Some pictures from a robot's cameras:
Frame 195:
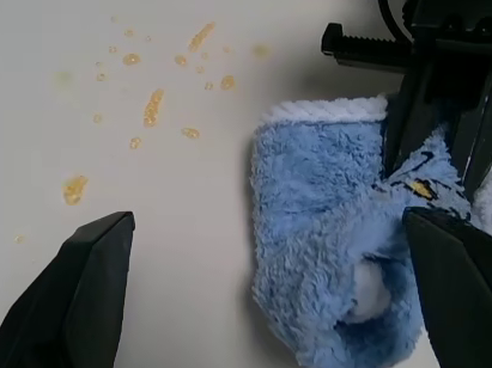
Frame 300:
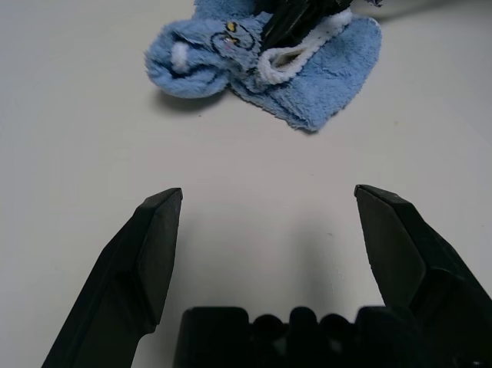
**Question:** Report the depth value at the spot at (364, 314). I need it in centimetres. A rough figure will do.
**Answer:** 6 cm

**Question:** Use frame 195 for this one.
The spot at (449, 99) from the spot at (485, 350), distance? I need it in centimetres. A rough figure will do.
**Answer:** 13 cm

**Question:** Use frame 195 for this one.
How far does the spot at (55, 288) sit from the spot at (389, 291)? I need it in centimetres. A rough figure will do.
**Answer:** 11 cm

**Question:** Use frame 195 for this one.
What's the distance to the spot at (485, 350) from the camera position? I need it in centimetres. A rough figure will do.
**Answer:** 9 cm

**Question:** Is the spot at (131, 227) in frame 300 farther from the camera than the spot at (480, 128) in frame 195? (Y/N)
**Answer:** N

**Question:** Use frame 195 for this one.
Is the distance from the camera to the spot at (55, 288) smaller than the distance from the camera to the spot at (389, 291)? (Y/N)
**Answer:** Y

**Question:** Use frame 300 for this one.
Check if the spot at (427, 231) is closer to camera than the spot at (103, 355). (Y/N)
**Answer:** N

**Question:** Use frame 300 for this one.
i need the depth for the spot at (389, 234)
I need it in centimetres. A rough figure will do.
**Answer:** 10 cm

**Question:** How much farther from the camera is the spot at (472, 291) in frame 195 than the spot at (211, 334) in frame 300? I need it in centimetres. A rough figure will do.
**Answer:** 3 cm

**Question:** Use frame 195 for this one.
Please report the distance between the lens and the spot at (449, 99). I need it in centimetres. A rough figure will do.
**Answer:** 20 cm

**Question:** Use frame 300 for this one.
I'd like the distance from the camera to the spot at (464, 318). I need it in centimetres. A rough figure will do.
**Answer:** 7 cm

